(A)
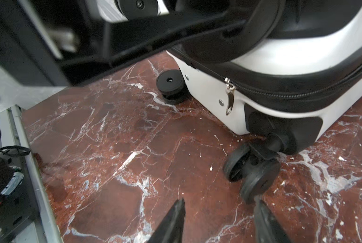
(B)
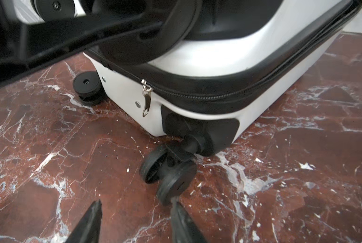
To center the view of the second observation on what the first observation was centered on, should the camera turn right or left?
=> left
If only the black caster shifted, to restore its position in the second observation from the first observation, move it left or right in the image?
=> left
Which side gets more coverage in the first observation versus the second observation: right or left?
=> left
